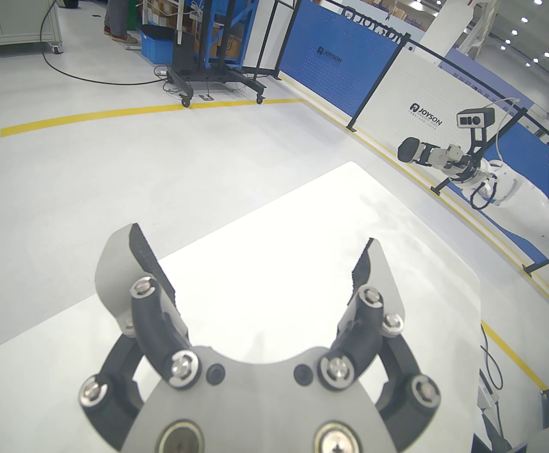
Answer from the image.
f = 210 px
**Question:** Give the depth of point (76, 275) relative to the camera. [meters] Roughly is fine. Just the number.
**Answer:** 0.78

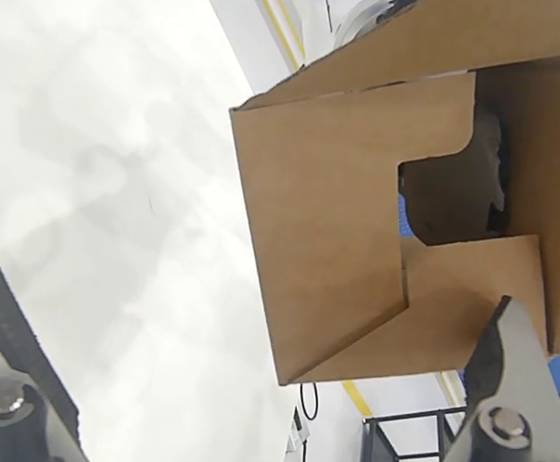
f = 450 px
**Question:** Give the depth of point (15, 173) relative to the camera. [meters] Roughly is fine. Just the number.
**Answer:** 0.28

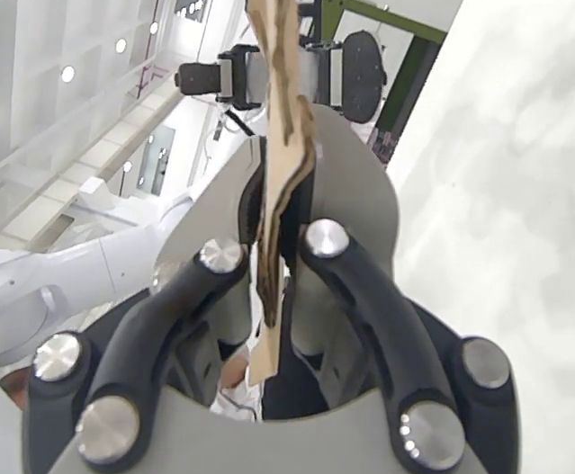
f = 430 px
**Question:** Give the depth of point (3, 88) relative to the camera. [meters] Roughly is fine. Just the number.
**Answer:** 4.69

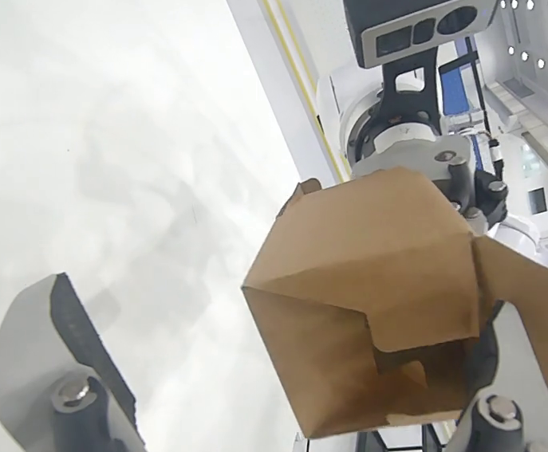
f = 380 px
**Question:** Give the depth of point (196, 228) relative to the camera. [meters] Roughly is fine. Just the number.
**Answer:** 0.41

